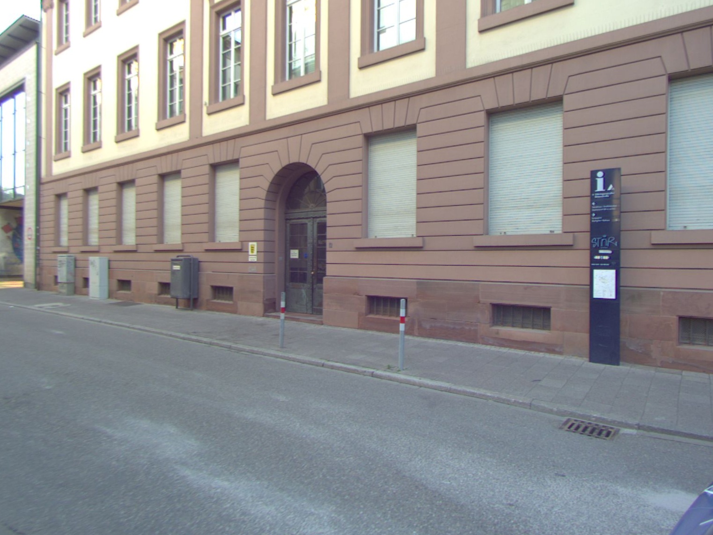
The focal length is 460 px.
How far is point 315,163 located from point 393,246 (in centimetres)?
287

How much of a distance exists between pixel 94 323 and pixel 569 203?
35.4ft

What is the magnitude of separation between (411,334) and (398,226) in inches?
85.3

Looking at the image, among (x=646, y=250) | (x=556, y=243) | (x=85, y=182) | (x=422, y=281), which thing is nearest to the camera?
(x=646, y=250)

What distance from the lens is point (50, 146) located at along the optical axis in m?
19.7

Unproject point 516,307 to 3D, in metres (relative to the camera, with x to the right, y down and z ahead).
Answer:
(2.81, 0.67, 8.25)

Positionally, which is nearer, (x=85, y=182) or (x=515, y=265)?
(x=515, y=265)

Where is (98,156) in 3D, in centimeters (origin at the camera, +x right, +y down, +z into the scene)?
(-974, -401, 1722)

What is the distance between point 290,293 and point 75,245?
11372 millimetres

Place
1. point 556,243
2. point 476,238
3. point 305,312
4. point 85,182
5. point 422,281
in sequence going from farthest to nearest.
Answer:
point 85,182, point 305,312, point 422,281, point 476,238, point 556,243

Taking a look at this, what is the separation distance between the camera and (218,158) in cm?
1283

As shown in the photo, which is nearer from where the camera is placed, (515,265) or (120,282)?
(515,265)

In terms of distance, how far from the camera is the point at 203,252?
13.3 m

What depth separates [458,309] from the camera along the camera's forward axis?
864 centimetres

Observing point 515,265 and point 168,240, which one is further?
point 168,240

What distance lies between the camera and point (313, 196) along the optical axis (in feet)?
44.7

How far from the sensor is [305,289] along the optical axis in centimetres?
1184

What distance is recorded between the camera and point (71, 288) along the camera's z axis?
18157 mm

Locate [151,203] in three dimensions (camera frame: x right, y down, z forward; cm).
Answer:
(-665, -199, 1490)

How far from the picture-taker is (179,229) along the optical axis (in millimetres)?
14369

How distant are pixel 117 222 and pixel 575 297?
15.1m

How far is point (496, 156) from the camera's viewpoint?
847 cm

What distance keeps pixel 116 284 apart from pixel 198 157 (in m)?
6.10
